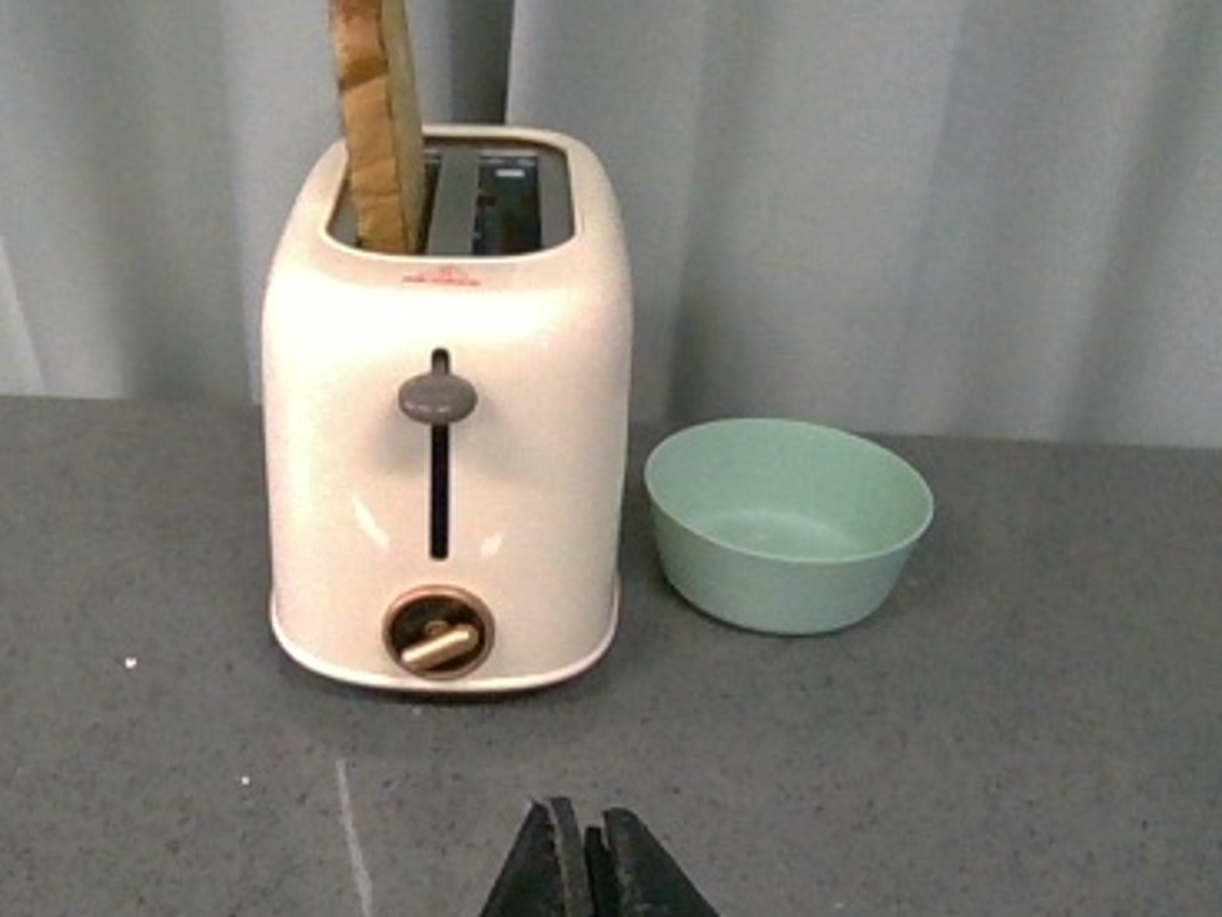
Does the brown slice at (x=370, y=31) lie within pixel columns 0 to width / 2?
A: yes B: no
A
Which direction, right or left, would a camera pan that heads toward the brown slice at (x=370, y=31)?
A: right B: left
B
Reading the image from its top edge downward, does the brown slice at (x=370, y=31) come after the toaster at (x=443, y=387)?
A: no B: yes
A
